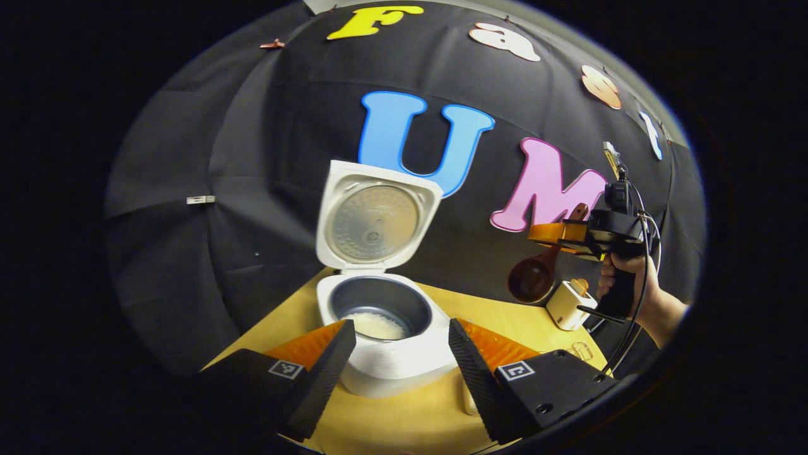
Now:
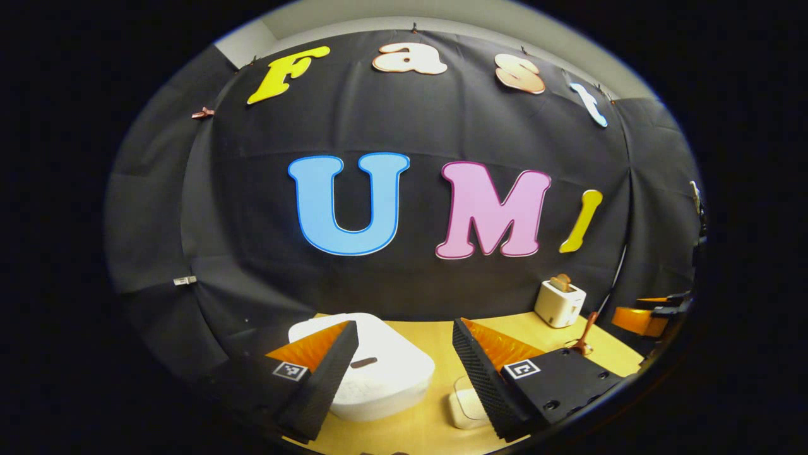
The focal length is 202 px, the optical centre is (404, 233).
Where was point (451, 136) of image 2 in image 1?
[534, 116]
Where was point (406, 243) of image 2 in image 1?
[465, 201]
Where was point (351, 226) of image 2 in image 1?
[415, 168]
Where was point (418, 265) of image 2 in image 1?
[469, 227]
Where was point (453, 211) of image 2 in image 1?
[520, 183]
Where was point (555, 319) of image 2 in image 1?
[564, 320]
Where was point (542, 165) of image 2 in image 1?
[603, 170]
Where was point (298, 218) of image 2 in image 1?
[359, 147]
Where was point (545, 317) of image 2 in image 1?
[554, 316]
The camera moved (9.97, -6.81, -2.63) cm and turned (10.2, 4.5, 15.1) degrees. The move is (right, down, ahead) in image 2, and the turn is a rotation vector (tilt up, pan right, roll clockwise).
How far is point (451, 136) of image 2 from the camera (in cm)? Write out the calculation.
Match in image 1: (534, 116)
Lens distortion: too large to triangulate
Depth: about 47.7 cm
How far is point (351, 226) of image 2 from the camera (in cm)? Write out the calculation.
Match in image 1: (415, 168)
Lens distortion: too large to triangulate
Depth: about 54.8 cm
